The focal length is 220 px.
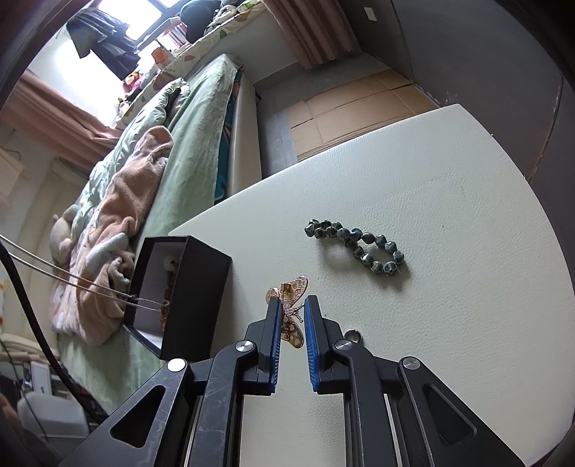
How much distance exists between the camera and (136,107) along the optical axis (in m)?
1.17

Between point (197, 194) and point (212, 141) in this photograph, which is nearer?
point (197, 194)

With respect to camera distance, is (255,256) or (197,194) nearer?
(255,256)

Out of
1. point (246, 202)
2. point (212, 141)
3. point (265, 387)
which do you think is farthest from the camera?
point (212, 141)

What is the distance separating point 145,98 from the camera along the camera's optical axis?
1.14m

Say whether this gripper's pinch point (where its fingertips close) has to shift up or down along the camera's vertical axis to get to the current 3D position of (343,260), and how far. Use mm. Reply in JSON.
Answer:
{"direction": "up", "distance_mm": 26}

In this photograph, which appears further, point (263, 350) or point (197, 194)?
point (197, 194)

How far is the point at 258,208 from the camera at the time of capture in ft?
0.77

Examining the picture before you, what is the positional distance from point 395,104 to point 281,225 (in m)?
0.93

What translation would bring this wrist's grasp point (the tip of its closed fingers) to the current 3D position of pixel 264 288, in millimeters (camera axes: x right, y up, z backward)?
(-25, -1, -67)

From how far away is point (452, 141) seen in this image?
149mm

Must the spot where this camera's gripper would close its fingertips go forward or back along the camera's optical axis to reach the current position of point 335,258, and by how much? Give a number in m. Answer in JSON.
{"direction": "forward", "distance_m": 0.045}

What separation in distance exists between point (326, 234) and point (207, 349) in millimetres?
161

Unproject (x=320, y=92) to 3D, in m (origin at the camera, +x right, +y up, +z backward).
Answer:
(0.164, 0.872, -1.017)

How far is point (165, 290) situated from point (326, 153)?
241 mm

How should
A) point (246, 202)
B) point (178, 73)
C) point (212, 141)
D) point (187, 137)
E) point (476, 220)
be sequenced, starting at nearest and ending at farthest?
point (476, 220), point (246, 202), point (187, 137), point (212, 141), point (178, 73)

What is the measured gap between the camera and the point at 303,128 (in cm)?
95.1

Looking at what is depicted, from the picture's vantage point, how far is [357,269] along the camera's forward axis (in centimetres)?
16.2

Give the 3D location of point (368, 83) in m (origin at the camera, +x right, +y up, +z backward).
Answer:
(0.403, 0.852, -0.872)

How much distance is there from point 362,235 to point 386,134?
0.12 meters

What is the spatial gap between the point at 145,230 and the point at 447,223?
0.47 m

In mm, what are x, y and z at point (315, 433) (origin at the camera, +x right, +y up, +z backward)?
(19, -143, -124)

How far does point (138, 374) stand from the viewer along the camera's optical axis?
0.24 metres

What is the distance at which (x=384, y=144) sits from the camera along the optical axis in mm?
186

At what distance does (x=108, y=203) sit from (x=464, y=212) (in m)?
0.62

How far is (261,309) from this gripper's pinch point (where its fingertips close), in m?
0.07

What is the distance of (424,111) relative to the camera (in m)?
0.66
